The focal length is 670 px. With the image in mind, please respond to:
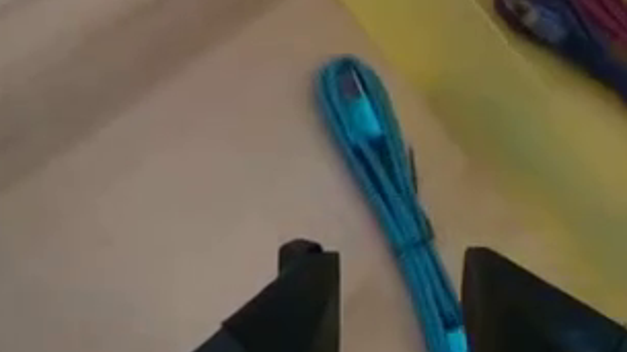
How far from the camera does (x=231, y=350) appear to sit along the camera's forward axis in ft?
0.229

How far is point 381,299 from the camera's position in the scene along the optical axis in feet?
0.928

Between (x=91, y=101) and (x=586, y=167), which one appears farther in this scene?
(x=586, y=167)

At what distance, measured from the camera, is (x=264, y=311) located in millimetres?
80

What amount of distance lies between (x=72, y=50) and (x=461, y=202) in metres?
0.179

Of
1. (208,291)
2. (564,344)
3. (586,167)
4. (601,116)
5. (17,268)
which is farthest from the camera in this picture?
(601,116)

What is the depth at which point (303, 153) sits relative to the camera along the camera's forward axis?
0.279 m

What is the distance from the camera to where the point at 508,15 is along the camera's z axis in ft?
1.101

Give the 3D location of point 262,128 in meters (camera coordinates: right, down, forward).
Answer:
(-0.020, -0.019, 0.273)

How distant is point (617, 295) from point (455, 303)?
9.5 centimetres

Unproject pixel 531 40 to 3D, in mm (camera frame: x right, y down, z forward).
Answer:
(115, -72, 344)

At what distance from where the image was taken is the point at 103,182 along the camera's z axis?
243 millimetres

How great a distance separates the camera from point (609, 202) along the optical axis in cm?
28.2

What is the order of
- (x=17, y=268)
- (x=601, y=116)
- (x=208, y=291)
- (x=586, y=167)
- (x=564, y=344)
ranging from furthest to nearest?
(x=601, y=116) > (x=586, y=167) > (x=208, y=291) > (x=17, y=268) > (x=564, y=344)

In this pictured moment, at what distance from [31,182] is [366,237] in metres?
0.132

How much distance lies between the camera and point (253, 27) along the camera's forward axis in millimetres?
280

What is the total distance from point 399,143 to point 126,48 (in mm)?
120

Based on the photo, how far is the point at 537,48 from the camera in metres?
0.346

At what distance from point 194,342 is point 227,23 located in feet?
0.415

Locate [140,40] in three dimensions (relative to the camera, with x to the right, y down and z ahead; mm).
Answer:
(-66, -52, 258)

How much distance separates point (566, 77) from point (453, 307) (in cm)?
15.0

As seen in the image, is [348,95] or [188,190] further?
[348,95]

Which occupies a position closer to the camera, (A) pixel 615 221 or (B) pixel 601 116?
(A) pixel 615 221
